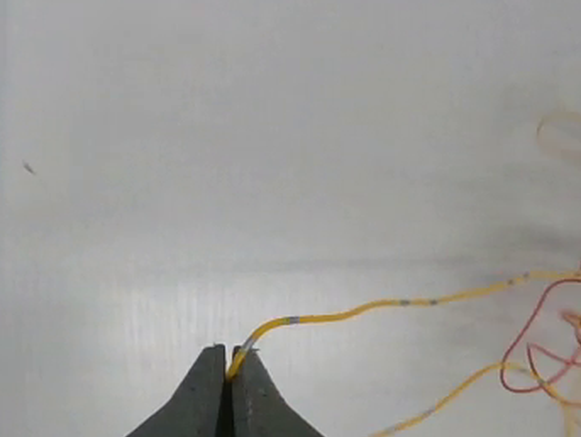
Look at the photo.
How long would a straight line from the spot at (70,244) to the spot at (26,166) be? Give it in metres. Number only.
0.048

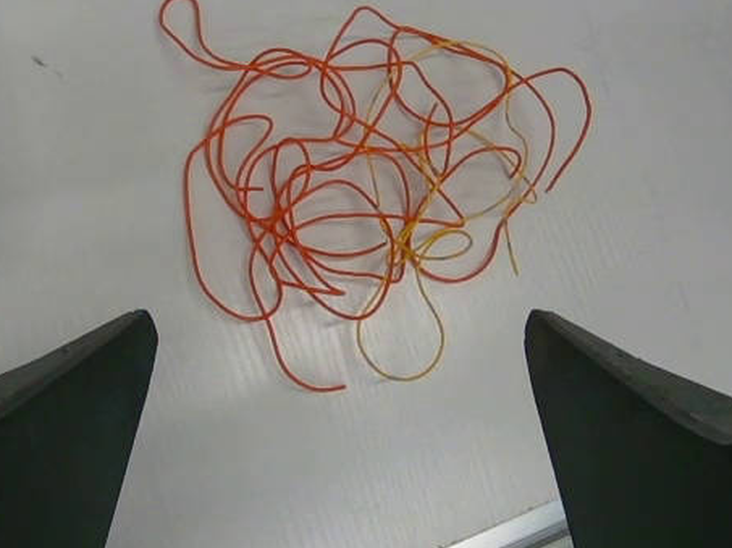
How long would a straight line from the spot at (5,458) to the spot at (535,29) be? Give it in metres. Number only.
0.354

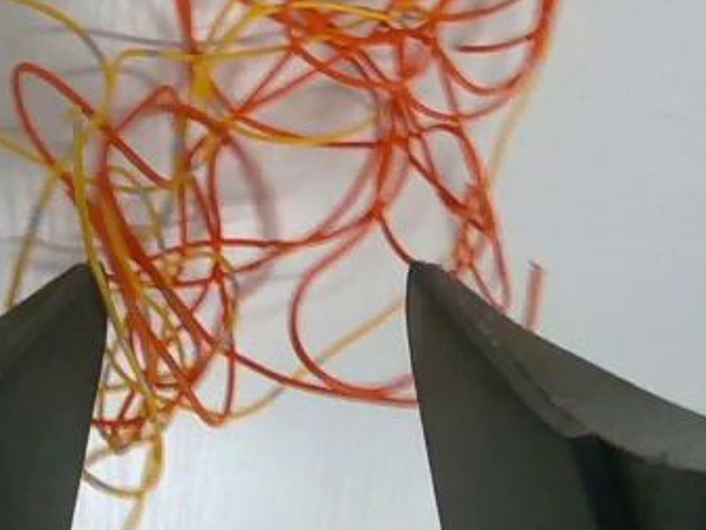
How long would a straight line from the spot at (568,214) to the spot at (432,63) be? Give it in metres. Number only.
0.074

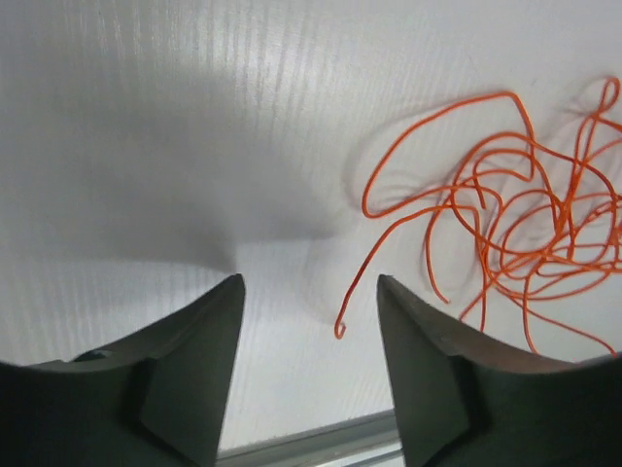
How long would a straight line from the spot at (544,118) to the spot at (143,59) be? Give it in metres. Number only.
0.180

